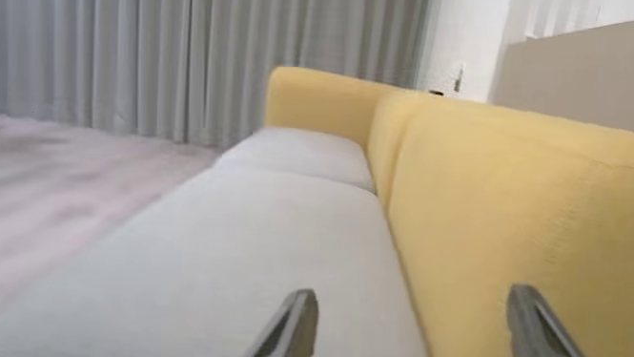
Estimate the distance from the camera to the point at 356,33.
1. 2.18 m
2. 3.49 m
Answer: 2
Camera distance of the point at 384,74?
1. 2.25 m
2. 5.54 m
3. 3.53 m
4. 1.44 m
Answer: 3
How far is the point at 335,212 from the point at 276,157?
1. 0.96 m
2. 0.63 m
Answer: 2
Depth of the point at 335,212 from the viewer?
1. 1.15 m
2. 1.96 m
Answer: 1
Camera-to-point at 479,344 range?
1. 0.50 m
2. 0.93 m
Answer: 1
